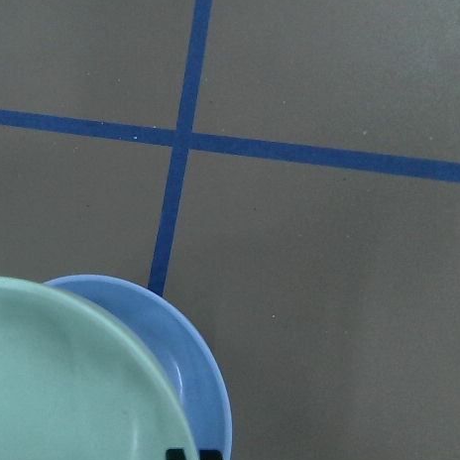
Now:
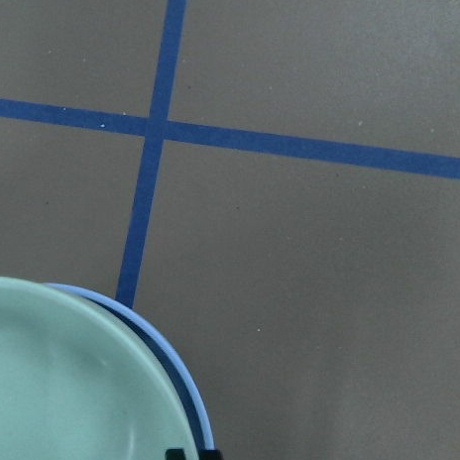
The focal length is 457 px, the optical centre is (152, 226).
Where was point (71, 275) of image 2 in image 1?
[110, 268]
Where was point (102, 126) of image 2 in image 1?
[135, 138]
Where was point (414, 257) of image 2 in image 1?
[414, 252]
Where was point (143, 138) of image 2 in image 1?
[171, 148]
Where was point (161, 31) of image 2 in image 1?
[186, 53]
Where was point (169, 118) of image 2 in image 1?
[193, 130]
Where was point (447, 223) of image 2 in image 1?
[444, 221]
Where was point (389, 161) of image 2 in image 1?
[391, 166]
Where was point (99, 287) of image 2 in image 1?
[133, 278]
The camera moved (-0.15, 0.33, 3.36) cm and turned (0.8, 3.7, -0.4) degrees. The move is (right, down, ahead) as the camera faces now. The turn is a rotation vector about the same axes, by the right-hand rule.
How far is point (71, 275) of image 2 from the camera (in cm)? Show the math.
Same point in image 1: (110, 268)
Lens distortion: small
With the camera's turn undone = (110, 268) rotated by (-0.8, -3.7, 0.4) degrees = (80, 274)
Disparity in x = 80 − 71 = 9 px, too small to triangulate
Estimated depth ≈ 24.1 cm
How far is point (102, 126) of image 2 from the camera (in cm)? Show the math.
Same point in image 1: (135, 138)
Lens distortion: small
With the camera's turn undone = (135, 138) rotated by (-0.8, -3.7, 0.4) degrees = (106, 144)
Disparity in y = 144 − 126 = 18 px
Pixels from centre = 144 − 226 = -82 px
Depth = (focal length × move down − pixels from centre × move ahead) ÷ disparity = (457 × 0.33 − (-82) × 3.36) ÷ 18 = (150.81 − (-275.52)) ÷ 18 = 426.33 ÷ 18 = 23.7 cm
